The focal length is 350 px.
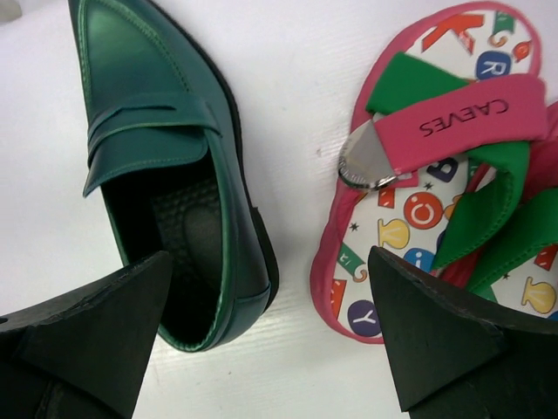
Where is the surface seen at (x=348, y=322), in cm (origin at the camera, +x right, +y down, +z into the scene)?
(4.7, 7.7, 24.1)

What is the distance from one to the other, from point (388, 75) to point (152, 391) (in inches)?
12.55

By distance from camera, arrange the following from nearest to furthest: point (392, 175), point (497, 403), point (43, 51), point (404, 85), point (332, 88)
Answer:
point (497, 403) → point (392, 175) → point (404, 85) → point (332, 88) → point (43, 51)

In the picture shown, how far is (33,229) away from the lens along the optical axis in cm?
30.9

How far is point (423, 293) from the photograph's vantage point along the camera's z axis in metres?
0.092

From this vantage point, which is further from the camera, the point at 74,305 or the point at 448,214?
the point at 448,214

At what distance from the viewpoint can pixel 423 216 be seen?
0.768 feet

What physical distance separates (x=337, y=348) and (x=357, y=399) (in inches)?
1.77

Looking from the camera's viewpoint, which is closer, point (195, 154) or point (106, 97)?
point (195, 154)

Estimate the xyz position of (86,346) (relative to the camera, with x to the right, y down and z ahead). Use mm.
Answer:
(-48, 33, 84)

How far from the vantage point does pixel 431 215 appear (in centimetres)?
23.3

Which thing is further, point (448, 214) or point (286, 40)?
point (286, 40)

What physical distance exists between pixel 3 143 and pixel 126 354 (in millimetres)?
308

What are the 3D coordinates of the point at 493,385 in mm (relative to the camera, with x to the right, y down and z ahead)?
(40, 32, 64)

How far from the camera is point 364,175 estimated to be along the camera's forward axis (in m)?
0.205

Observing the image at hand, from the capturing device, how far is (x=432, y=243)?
0.762ft

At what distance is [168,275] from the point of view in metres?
0.147

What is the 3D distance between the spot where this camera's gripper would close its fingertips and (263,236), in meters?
0.123

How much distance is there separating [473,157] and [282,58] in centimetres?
16.5

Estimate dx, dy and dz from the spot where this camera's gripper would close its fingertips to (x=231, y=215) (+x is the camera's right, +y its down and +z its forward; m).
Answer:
(-0.024, -0.017, 0.057)

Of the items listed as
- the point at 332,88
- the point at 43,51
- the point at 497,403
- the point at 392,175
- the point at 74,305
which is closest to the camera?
the point at 497,403

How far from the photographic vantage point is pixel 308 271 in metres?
0.280

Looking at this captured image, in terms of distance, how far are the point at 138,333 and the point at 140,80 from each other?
18.0 centimetres

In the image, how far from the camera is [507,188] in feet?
0.607

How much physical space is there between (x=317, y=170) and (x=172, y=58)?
13.3 centimetres

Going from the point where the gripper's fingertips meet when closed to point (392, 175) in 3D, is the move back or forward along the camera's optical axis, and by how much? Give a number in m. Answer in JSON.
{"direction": "forward", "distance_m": 0.045}

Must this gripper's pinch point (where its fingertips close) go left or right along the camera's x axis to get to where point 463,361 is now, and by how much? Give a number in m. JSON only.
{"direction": "right", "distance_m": 0.044}
